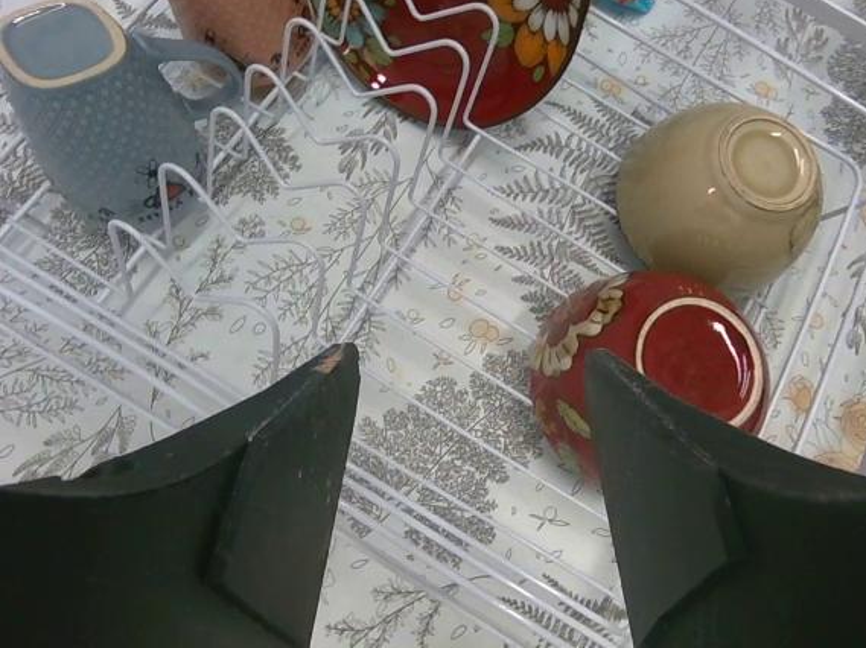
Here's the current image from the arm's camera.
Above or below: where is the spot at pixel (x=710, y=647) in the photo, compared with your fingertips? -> Below
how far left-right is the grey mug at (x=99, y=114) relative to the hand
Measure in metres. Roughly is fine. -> left 0.16
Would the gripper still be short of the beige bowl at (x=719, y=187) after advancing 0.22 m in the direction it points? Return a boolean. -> False
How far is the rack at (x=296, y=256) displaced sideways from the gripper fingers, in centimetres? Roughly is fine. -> left 10
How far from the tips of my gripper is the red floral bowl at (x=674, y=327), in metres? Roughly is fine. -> 0.14
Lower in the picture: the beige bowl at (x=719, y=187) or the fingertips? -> The fingertips
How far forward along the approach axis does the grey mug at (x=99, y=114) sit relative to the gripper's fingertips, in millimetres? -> 131
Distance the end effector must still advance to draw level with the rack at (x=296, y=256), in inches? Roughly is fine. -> 6
